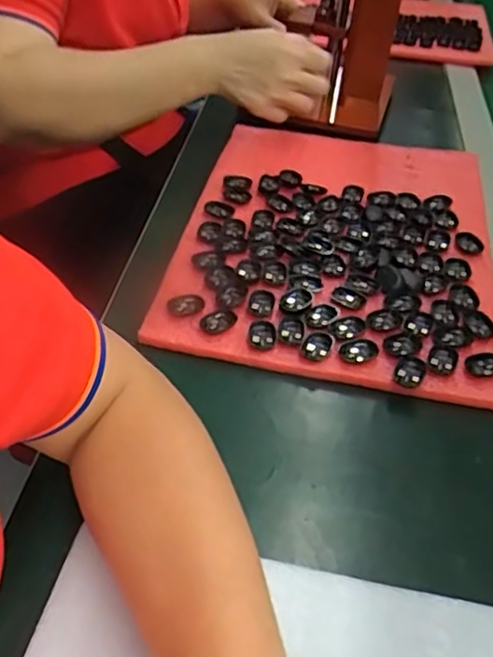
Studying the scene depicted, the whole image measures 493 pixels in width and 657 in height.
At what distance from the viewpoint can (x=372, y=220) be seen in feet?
1.89

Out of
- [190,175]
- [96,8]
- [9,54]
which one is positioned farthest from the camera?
[190,175]

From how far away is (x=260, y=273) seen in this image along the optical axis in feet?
1.66

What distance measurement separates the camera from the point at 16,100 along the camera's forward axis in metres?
0.59

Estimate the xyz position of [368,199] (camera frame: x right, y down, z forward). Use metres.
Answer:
(0.112, -0.120, 0.594)

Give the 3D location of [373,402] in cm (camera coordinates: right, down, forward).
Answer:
(8.6, 5.0, 43.7)

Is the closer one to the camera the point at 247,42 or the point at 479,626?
the point at 479,626

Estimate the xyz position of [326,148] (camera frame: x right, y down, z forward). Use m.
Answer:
(0.087, -0.196, 0.699)

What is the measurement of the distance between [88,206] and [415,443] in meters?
0.51

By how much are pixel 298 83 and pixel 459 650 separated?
50.5 cm

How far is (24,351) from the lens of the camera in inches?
10.74

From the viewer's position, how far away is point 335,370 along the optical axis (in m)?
0.44

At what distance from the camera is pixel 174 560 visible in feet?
0.91

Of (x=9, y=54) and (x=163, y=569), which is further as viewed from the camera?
(x=9, y=54)

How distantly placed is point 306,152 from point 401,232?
18.8cm

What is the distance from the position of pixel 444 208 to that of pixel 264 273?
0.20 meters

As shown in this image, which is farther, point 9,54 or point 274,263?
point 9,54

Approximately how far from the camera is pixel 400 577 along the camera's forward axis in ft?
1.10

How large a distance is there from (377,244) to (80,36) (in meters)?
0.37

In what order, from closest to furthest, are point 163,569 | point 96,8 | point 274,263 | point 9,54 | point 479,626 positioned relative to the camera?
point 163,569 < point 479,626 < point 274,263 < point 9,54 < point 96,8

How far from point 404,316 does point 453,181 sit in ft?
0.67

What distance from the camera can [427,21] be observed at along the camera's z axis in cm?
97.4

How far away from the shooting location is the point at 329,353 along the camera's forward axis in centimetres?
44.8
